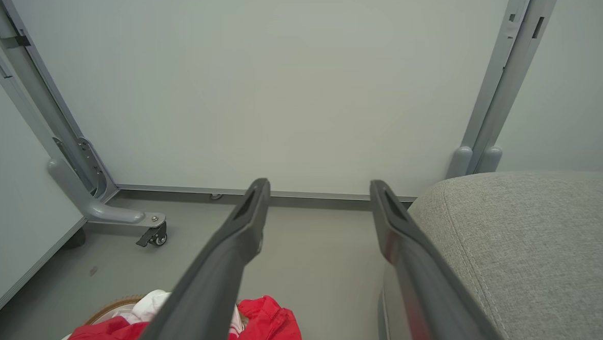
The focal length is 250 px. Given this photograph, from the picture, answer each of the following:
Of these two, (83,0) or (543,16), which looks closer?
(543,16)

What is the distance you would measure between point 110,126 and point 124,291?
0.40 metres

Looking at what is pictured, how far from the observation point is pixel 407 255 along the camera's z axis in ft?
0.24

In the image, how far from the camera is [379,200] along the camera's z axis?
94 millimetres

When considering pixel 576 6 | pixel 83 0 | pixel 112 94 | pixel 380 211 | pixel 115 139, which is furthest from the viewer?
pixel 115 139

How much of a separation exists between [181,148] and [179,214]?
0.723ft

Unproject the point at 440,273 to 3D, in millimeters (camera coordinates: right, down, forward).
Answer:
(37, 27, 65)

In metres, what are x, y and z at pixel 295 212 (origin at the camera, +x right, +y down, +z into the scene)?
(-0.018, 0.124, 0.730)

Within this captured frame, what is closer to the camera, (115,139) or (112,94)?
(112,94)

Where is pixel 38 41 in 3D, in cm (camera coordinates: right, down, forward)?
(-57.3, -27.8, 52.4)

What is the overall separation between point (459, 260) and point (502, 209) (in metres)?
0.07

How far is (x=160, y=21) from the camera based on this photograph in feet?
1.55

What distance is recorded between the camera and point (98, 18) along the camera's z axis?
0.48 metres

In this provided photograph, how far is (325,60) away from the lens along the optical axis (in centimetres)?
48.3

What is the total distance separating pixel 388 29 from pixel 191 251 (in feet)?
2.18

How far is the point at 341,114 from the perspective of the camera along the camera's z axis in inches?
21.39

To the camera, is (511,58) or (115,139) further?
(115,139)

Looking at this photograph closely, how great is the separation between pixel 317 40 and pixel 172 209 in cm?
63.7

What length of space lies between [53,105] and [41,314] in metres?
0.47

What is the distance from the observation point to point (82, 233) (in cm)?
68.7

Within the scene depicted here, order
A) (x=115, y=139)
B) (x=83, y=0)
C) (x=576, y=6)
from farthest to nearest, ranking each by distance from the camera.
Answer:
(x=115, y=139) > (x=83, y=0) > (x=576, y=6)

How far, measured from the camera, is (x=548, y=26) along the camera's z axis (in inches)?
15.70

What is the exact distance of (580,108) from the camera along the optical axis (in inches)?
18.28
